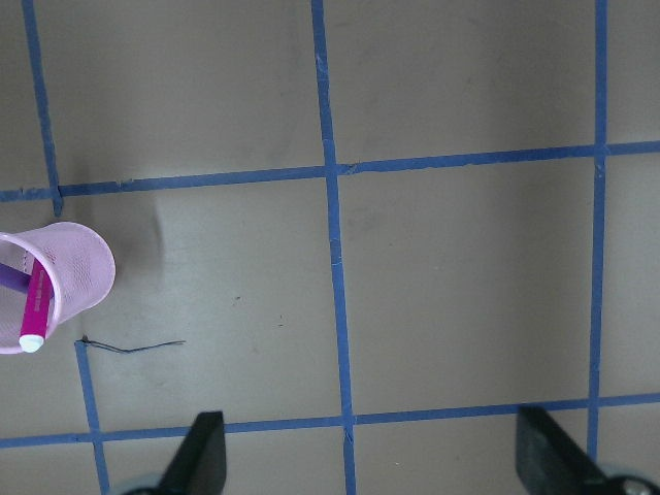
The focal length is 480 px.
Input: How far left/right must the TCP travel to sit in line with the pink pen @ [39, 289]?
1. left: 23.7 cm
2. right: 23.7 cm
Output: 1. left: 23.7 cm
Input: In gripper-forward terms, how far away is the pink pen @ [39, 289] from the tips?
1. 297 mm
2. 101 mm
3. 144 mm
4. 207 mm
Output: 4. 207 mm
